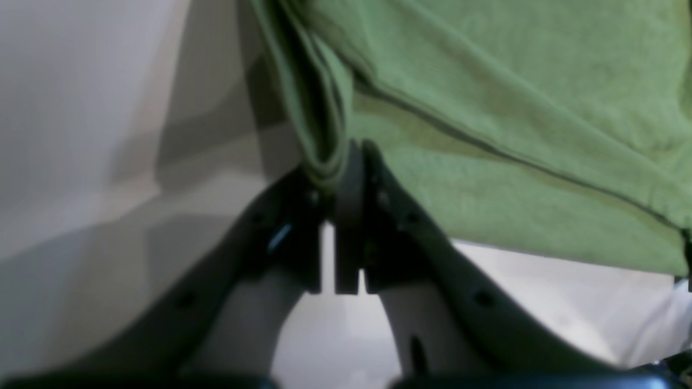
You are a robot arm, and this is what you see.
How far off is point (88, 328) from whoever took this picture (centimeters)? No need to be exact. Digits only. 11
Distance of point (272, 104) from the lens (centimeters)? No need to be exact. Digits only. 13
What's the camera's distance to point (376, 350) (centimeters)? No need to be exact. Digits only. 18
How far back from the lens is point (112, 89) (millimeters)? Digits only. 103
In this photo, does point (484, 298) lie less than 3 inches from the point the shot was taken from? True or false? true
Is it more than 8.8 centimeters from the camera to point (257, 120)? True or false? true
